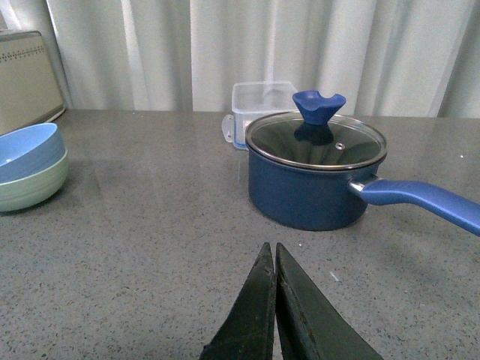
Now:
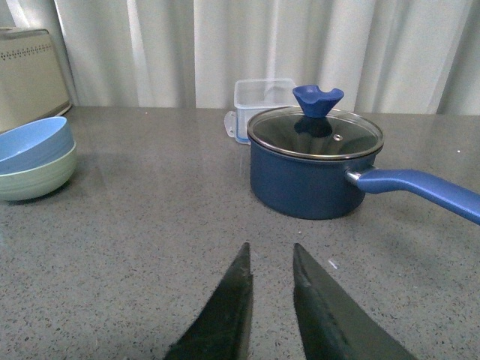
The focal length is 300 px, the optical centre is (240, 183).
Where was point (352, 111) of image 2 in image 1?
[353, 115]
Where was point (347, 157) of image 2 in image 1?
[350, 167]
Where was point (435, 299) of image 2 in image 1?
[444, 319]
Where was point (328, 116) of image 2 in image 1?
[329, 122]
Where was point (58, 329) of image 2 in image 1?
[43, 355]
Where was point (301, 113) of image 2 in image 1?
[301, 119]
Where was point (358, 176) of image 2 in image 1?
[361, 187]
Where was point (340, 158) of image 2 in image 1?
[343, 168]
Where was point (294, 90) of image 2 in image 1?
[294, 96]
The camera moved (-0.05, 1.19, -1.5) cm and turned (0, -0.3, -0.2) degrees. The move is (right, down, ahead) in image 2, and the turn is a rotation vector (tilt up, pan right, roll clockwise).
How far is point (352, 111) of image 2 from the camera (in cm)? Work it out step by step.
In image 1: (353, 115)
Lens distortion: small
With the camera's turn undone = (353, 115) rotated by (0, 0.3, 0.2) degrees = (355, 115)
Disparity in y = 115 - 111 = 4 px, too small to triangulate
Depth ~ 74.5 cm
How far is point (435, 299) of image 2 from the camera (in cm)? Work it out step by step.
In image 1: (444, 319)
Lens distortion: small
With the camera's turn undone = (444, 319) rotated by (0, 0.3, 0.2) degrees = (446, 320)
Disparity in y = 320 - 299 = 21 px
Pixels from centre = 320 - 183 = 137 px
Depth = (focal length * move down - pixels from centre * move ahead) / disparity = (300 * 1.19 - 137 * (-1.5)) / 21 = (357 - (-205.5)) / 21 = 562.5 / 21 = 26.8 cm
